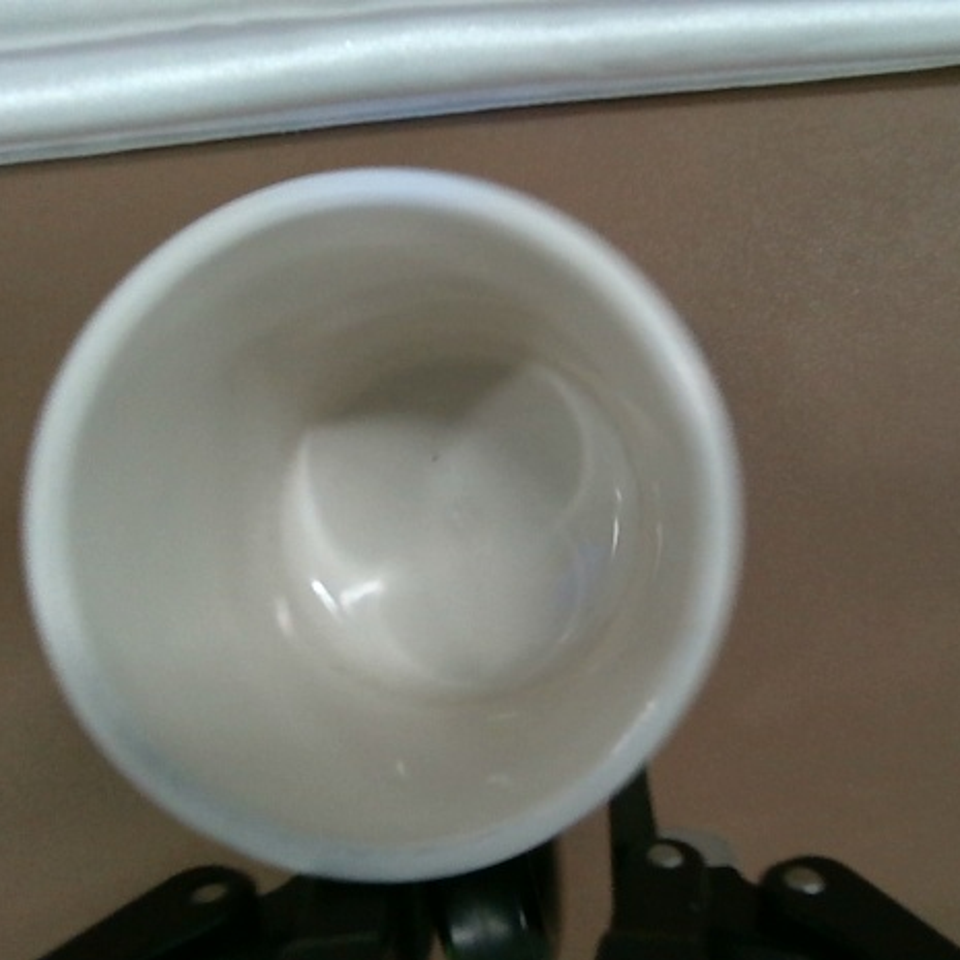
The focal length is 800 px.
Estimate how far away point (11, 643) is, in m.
0.194
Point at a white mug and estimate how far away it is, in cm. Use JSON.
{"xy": [382, 525], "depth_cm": 18.0}
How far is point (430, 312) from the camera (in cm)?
16.5
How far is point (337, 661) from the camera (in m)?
0.168
